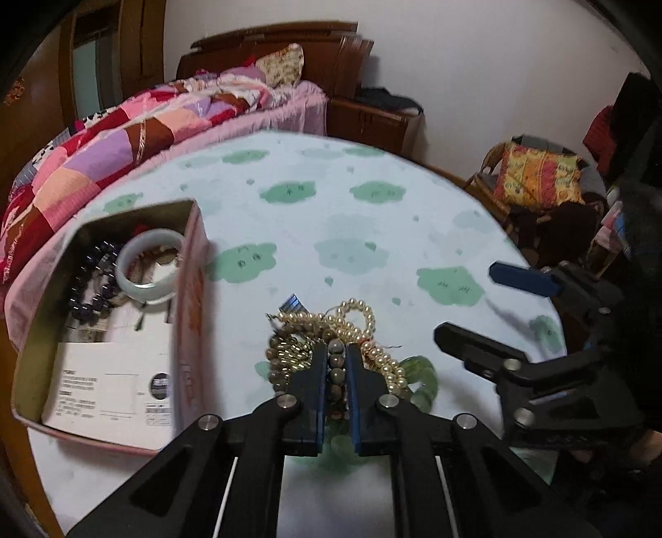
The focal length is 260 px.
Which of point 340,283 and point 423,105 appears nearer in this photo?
point 340,283

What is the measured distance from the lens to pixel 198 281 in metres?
0.17

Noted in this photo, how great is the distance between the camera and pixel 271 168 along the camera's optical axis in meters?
0.31

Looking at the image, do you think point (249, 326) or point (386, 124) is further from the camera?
point (386, 124)

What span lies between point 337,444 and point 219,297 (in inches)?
5.30

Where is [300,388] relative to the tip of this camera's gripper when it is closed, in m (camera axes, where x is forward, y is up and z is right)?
(-0.042, -0.003, -0.012)

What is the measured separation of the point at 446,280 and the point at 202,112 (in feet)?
3.79

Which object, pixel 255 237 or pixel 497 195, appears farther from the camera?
pixel 497 195

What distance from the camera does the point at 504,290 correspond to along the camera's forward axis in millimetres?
215

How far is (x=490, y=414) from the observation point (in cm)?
13.7

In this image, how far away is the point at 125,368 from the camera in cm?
12.8

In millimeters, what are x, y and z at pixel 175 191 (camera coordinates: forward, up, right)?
(261, 119, -201)

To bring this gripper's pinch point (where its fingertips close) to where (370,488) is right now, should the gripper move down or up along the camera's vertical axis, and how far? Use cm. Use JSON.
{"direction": "down", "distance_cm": 8.1}

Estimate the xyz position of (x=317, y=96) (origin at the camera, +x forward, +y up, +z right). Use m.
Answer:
(1.277, 1.188, -0.101)

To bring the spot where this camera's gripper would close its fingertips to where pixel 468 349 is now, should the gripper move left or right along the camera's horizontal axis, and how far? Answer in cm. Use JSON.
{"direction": "right", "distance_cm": 6.6}

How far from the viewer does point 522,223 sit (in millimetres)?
707

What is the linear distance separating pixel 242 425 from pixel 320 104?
1.65m

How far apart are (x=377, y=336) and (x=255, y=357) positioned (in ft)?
0.28

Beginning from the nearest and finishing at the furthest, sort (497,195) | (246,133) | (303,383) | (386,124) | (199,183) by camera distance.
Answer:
(303,383) < (199,183) < (497,195) < (246,133) < (386,124)

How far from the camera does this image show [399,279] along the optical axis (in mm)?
213

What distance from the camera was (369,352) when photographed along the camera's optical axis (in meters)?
0.15

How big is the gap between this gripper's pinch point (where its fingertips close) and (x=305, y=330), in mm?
34

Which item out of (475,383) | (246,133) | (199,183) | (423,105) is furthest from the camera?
(423,105)

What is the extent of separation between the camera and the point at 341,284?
204 mm

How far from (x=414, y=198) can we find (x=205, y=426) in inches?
12.24

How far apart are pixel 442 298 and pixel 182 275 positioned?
0.20 meters

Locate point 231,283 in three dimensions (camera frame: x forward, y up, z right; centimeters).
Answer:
(19.3, 0.1, -8.1)
